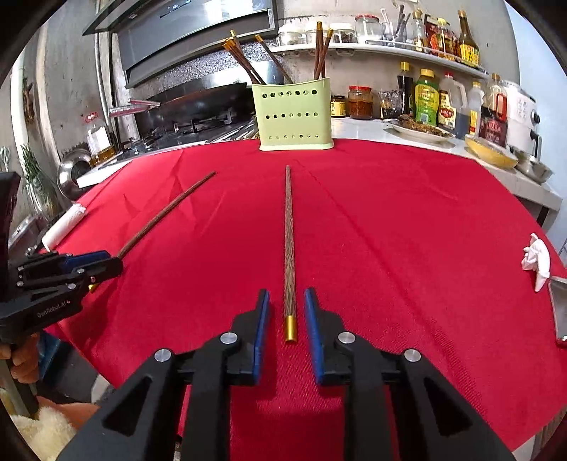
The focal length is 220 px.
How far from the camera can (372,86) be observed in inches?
24.74

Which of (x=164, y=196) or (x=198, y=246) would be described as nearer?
(x=198, y=246)

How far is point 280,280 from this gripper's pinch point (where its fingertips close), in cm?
2.3

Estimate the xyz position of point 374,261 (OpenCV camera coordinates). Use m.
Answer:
(0.066, 0.015, 0.154)

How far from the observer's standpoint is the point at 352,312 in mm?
124

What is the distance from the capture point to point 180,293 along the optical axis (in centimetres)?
14.6

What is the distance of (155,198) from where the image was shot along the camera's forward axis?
0.283 meters

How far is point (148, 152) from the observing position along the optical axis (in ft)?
1.950

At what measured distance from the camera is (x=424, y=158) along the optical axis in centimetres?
32.2

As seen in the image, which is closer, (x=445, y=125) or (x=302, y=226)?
(x=302, y=226)

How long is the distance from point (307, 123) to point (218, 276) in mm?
313

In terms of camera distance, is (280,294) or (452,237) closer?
(280,294)

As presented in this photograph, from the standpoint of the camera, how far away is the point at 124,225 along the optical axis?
0.236 metres

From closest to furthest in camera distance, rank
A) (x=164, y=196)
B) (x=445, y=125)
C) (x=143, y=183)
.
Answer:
(x=164, y=196) → (x=143, y=183) → (x=445, y=125)

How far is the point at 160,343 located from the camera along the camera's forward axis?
114mm

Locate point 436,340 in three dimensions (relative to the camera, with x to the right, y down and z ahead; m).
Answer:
(0.090, 0.059, 0.098)

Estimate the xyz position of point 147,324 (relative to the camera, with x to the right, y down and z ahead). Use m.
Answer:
(-0.099, 0.058, 0.125)

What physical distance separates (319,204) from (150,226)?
0.638 feet

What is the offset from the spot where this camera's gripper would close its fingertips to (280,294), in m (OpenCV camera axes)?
(-0.005, -0.003, 0.011)

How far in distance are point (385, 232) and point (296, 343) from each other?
0.403ft

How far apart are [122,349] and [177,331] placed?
0.163ft

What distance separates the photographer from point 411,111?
1.987 feet

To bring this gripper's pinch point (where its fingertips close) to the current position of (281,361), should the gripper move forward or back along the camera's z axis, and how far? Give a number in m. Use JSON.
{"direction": "back", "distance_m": 0.024}

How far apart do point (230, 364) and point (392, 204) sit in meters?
0.214

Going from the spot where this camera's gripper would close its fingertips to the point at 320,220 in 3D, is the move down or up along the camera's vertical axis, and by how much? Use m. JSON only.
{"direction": "up", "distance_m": 0.057}

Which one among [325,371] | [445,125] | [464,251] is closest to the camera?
[325,371]

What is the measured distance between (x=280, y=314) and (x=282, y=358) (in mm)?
29
